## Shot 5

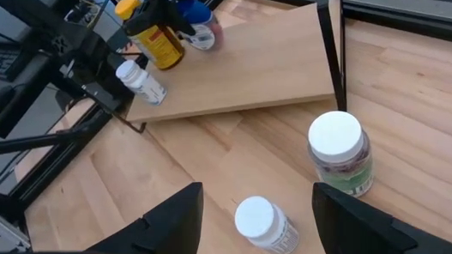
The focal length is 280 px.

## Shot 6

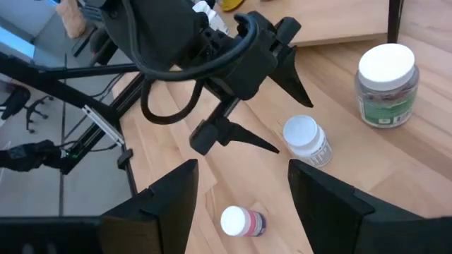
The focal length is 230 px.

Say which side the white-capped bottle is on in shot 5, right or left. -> Left.
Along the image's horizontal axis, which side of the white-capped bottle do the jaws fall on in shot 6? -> Left.
